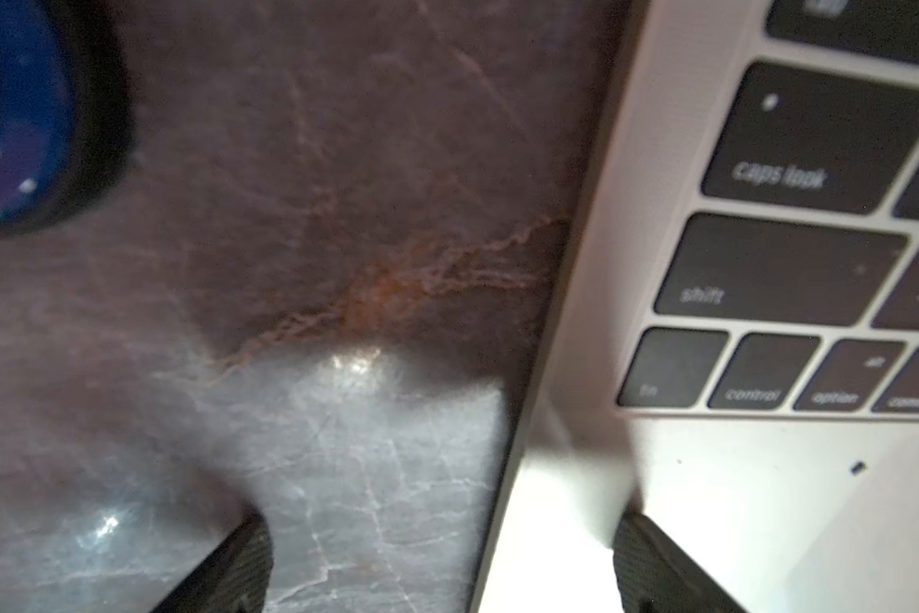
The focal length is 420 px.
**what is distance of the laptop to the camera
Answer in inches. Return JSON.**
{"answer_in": 3.2}

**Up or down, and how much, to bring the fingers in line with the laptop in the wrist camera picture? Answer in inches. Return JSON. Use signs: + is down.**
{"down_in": -1.5}

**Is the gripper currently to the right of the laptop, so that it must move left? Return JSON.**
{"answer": false}

